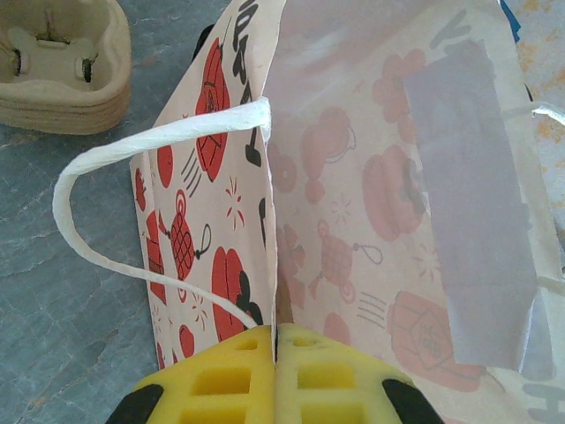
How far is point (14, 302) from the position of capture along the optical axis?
0.868 feet

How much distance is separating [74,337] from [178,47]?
0.987ft

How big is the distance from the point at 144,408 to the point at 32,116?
255mm

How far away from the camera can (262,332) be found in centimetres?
8.4

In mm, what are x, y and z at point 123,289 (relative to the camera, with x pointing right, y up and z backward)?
(-134, -66, -299)

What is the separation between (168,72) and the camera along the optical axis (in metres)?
0.361

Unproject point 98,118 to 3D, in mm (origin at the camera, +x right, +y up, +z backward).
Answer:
(-135, 71, -260)

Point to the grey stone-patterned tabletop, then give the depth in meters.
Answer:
(53, 291), 0.277 meters

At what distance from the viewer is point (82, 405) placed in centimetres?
26.9

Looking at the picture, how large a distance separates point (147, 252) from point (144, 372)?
4.22 inches

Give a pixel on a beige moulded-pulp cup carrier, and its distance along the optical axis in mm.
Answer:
(62,75), 273 mm

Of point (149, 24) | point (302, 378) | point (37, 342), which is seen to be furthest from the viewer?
point (149, 24)

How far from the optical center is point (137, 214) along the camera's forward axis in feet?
0.963

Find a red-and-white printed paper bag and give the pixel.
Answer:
(353, 221)

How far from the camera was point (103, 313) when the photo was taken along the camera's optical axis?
28.9 centimetres

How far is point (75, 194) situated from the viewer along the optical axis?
0.298 meters

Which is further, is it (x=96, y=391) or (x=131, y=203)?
(x=131, y=203)

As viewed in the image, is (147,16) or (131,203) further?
(147,16)

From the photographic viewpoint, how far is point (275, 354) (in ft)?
0.238

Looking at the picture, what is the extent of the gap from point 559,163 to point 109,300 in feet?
2.484
